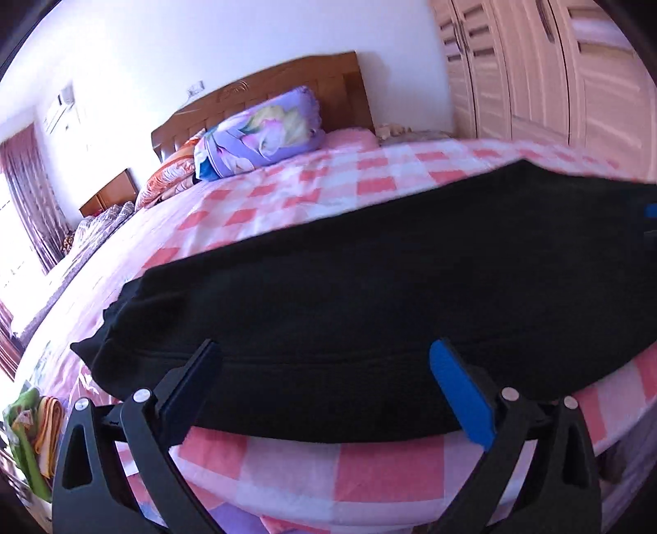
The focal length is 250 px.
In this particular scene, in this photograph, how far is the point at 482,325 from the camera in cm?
13.9

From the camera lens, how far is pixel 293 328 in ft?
0.559

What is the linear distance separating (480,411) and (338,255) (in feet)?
0.575

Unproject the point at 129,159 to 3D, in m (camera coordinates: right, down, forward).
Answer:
(-2.004, -1.135, 1.797)

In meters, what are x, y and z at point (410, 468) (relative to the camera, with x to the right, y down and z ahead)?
(0.043, 0.100, 0.094)

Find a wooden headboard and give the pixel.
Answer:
(262,98)

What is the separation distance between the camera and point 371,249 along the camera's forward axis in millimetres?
220

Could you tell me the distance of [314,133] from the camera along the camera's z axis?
1.090m

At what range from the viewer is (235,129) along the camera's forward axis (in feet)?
3.439

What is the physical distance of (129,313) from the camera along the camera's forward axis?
0.194 meters

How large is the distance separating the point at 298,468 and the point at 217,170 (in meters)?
1.323

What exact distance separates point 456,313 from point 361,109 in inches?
65.69

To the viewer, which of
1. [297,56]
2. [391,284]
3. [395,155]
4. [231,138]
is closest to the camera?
[391,284]

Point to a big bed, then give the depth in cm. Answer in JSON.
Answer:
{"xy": [369, 463], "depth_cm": 10.2}

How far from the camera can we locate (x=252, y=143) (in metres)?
1.050

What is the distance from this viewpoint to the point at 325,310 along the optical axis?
0.179m

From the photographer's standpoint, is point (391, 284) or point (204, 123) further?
point (204, 123)

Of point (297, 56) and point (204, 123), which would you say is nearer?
point (297, 56)

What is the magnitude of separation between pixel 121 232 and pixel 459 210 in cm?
159.8
